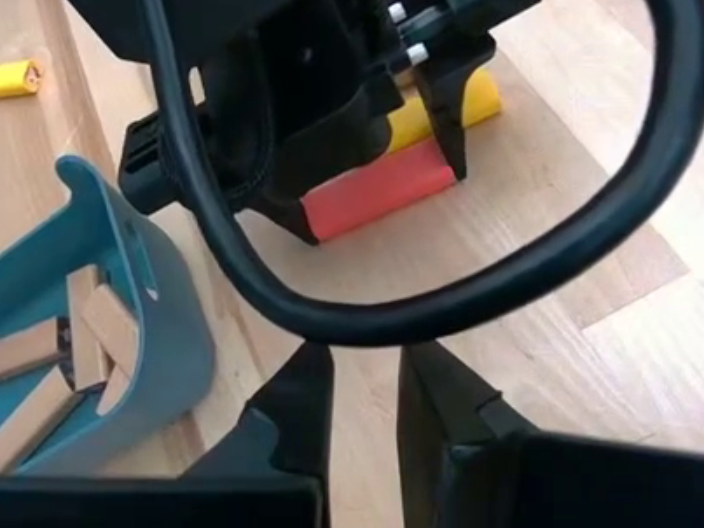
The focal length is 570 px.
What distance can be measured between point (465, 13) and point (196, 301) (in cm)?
19.8

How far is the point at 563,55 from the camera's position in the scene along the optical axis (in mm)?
288

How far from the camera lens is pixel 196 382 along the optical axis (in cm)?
28.5

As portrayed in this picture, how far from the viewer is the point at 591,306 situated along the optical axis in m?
0.252

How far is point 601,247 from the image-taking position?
0.076m

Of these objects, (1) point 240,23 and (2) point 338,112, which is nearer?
(1) point 240,23

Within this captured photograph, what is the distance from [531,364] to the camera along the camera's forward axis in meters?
0.253

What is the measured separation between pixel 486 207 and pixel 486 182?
1.3 centimetres

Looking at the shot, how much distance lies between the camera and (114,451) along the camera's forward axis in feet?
0.895

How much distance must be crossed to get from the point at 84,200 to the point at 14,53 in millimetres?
253

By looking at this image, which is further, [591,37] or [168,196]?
[591,37]

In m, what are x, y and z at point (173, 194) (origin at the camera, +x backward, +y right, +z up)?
(-0.232, -0.076, 0.029)

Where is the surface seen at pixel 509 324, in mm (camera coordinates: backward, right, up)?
(-260, 68, -27)

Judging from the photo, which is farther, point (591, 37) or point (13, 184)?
point (13, 184)

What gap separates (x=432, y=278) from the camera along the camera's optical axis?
0.277 m

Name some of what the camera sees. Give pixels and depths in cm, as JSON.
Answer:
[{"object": "red block", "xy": [379, 187], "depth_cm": 28.6}]

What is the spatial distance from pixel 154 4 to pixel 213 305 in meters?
0.223

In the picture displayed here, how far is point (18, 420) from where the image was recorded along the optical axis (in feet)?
1.031
